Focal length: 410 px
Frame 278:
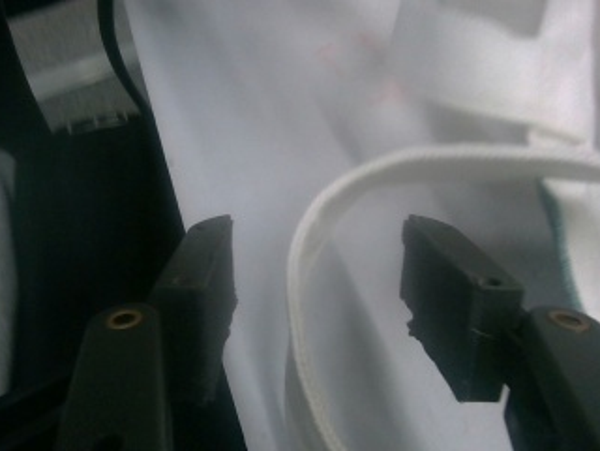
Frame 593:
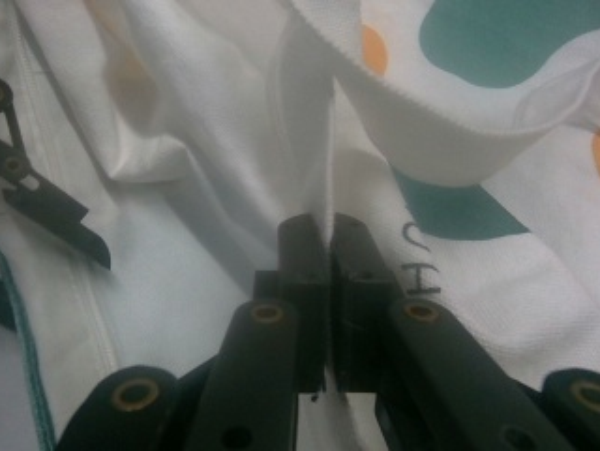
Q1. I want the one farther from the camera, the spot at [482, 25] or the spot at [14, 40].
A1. spot at [482, 25]

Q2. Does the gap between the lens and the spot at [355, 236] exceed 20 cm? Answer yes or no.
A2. no

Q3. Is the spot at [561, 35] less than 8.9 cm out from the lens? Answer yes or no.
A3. no

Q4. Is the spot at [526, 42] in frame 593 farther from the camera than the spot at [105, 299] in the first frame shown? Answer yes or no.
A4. no

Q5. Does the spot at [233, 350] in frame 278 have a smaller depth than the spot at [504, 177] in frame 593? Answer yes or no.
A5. yes

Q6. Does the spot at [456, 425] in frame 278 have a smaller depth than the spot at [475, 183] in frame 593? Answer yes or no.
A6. yes

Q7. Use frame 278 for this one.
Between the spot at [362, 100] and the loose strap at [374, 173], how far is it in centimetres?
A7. 4.2

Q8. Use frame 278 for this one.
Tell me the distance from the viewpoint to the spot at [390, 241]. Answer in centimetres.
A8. 15.2

